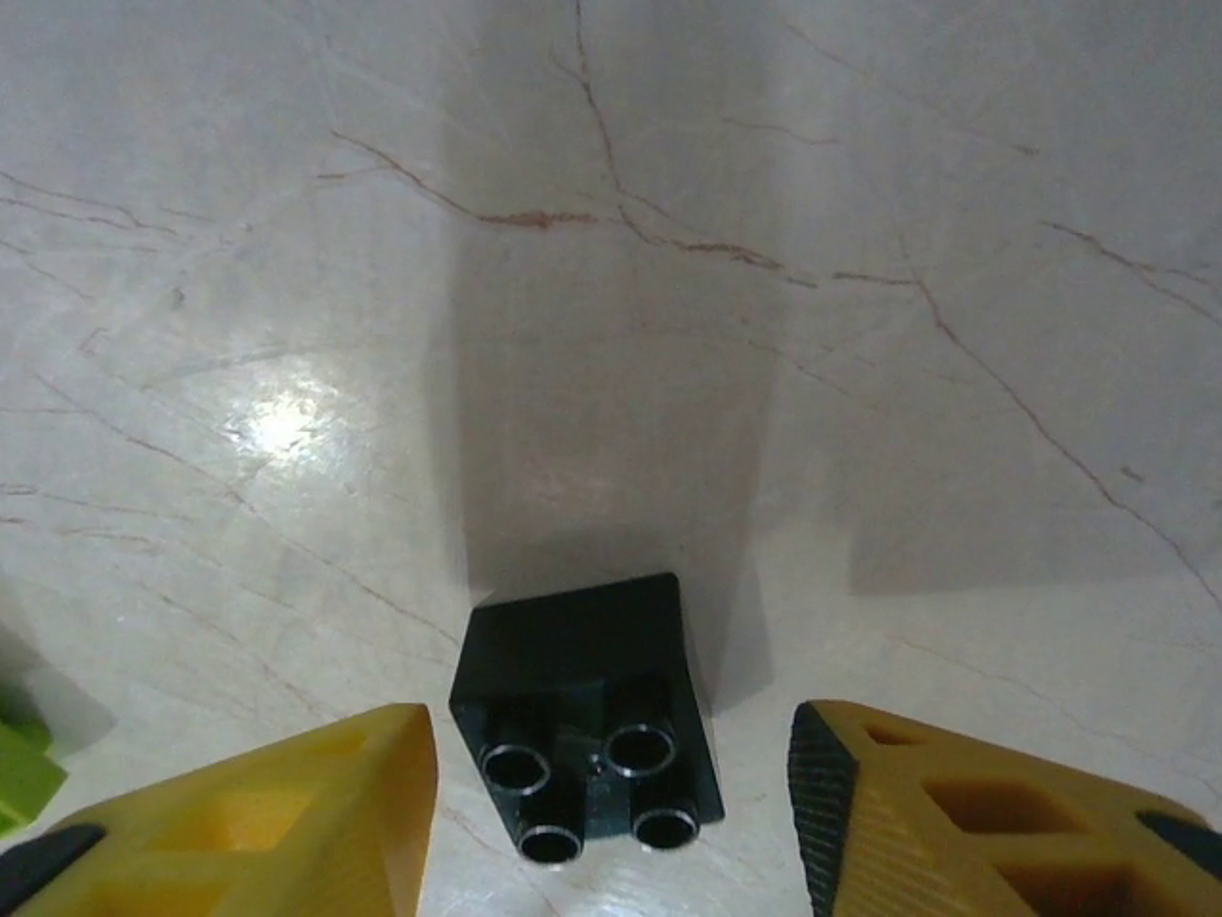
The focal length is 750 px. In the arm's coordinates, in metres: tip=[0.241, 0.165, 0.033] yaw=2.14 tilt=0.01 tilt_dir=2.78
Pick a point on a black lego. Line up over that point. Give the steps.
Black lego: at (589, 721)
Spot straight below the gripper: (613, 738)
Error right in the picture ~ -0.003 m
Error up in the picture ~ -0.001 m
Picture right, in the arm's axes = (cos(yaw), sin(yaw)) = (cos(2.14), sin(2.14)) = (-0.539, 0.842)
Picture up, in the arm's axes = (-sin(yaw), cos(yaw)) = (-0.842, -0.539)
Move = error right * picture right + error up * picture up = -0.003 * (-0.539, 0.842) + (-0.001) * (-0.842, -0.539) = (0.002, -0.002) m
New position = tip + move = (0.241, 0.165) + (0.002, -0.002) = (0.243, 0.163) m
Length of the move = sqrt(0.002**2 + (-0.002)**2) = 0.003 m
Lined up to begin with (within 0.02 m)? 0.003 < 0.02, so yes
